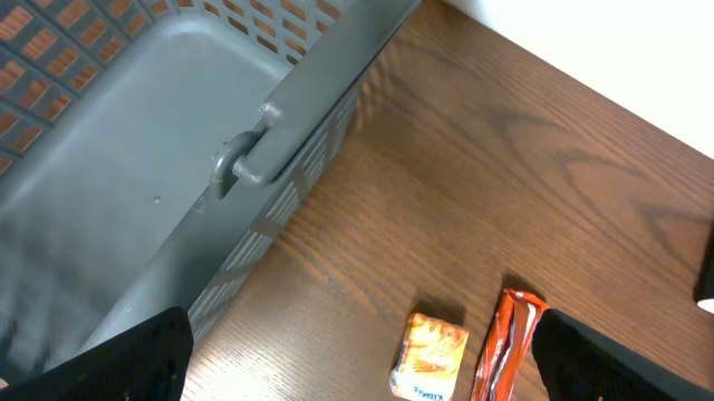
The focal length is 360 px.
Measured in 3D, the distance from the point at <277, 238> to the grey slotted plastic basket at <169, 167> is 0.133 m.
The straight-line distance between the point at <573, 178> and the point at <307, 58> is 0.350 m.
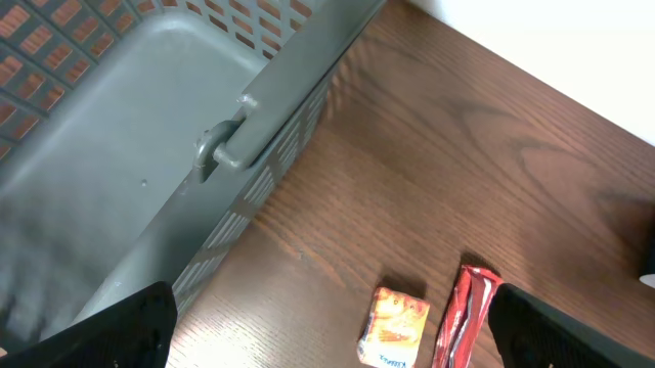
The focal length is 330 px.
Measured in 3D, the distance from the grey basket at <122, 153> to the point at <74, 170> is 0.053 m.
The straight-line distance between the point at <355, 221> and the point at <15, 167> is 0.367 m.
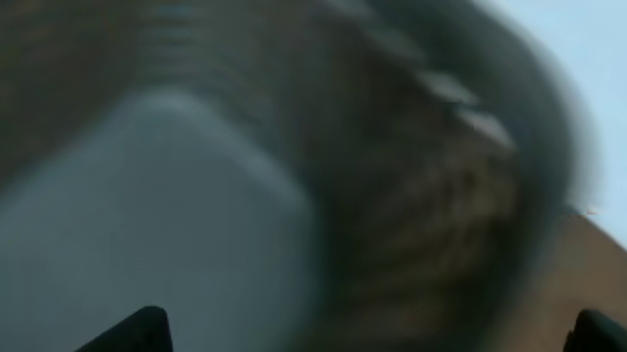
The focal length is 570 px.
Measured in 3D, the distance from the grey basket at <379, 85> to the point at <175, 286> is 0.212 m.
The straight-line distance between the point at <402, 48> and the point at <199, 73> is 0.198 m.
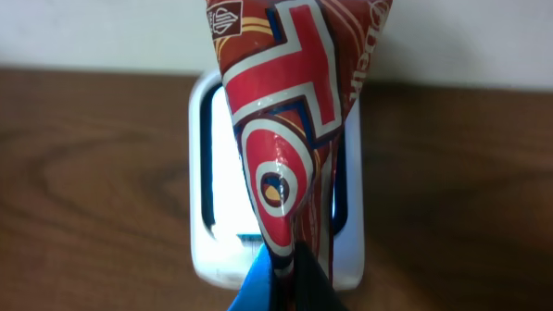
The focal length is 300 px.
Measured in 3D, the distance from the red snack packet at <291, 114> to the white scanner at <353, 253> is 0.089 m.
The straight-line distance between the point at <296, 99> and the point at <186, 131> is 0.191 m.
